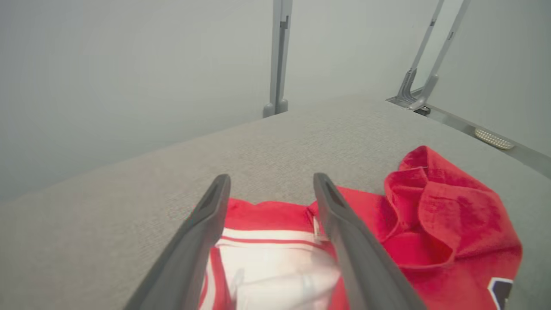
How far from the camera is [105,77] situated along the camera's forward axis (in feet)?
1.514

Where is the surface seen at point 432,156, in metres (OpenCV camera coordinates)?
(0.197, -0.012, 0.260)

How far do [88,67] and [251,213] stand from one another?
0.508 metres

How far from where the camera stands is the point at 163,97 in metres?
0.560

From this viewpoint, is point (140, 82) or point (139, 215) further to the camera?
point (140, 82)

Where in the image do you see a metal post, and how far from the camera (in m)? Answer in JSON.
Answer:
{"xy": [277, 56], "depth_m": 0.696}

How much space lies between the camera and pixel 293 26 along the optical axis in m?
0.667

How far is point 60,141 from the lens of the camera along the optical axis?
0.477m

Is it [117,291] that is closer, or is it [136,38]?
[117,291]

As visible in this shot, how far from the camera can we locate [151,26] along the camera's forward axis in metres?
0.459

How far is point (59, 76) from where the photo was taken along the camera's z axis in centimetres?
41.3

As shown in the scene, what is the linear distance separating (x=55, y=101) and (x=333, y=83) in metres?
0.921

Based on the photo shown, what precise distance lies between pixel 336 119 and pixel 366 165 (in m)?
0.158

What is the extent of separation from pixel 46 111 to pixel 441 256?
71.3 cm

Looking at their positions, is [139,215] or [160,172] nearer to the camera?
[139,215]

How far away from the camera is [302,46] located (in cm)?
73.3

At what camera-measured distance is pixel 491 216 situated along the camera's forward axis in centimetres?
18.6

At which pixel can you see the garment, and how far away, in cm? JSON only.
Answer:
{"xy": [438, 215], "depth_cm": 19.8}

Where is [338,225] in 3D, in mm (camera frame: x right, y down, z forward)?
(22, 21, 75)
